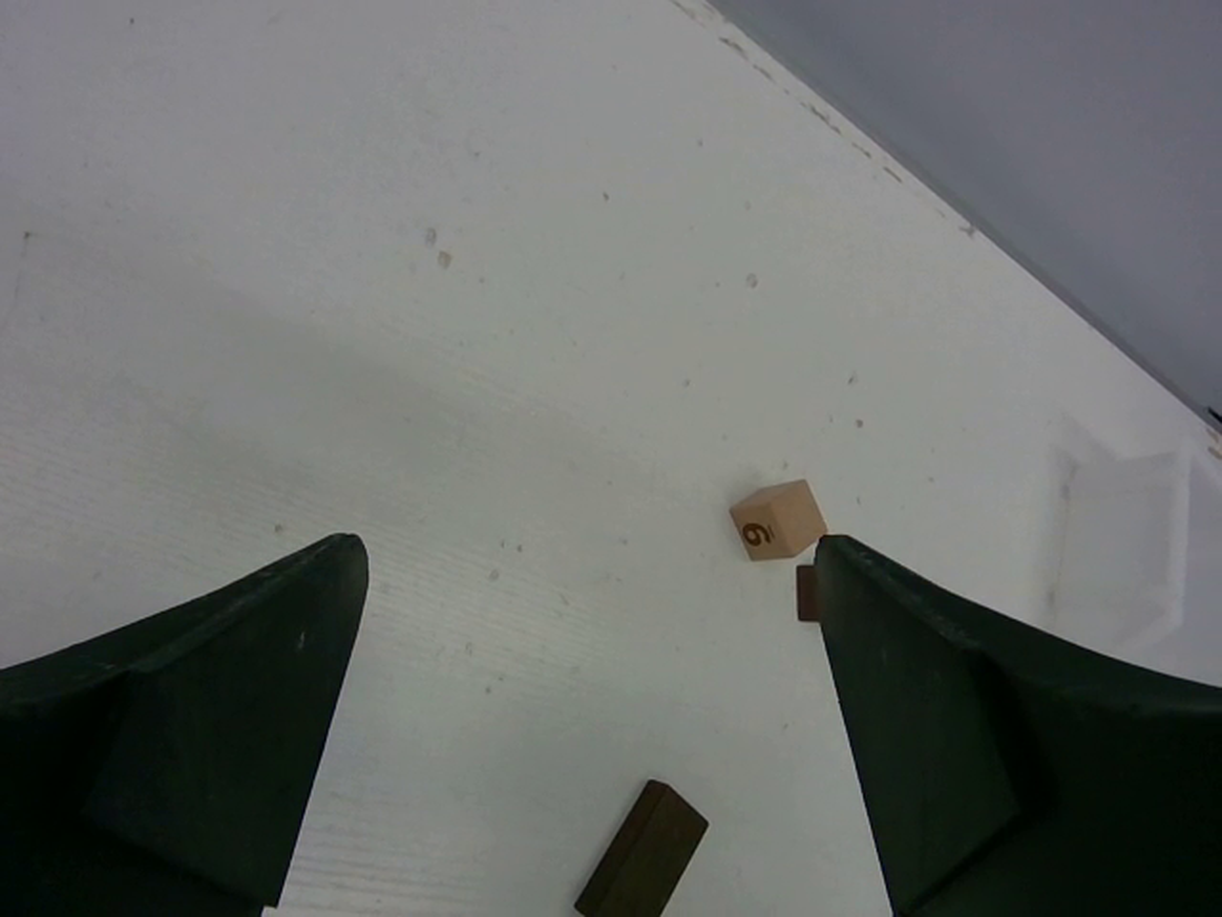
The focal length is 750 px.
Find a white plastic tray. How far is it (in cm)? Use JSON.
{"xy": [1127, 537], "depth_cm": 50.7}
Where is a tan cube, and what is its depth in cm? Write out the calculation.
Position in the image: (778, 518)
Edge pixels: (742, 538), (815, 506)
Apparent span = sqrt((815 - 742)^2 + (538 - 506)^2) = 80 px
Real span ≈ 4.0 cm
Depth = focal length * real span / apparent span = 750 * 4.0 / 80 = 37.5 cm
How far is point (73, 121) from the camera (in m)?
0.256
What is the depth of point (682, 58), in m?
0.425
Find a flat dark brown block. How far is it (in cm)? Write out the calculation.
Position in the image: (644, 849)
Edge pixels: (611, 842), (676, 881)
Apparent span = sqrt((676 - 611)^2 + (881 - 842)^2) = 76 px
Real span ≈ 3.2 cm
Depth = focal length * real span / apparent span = 750 * 3.2 / 76 = 31.6 cm
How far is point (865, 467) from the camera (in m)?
0.444
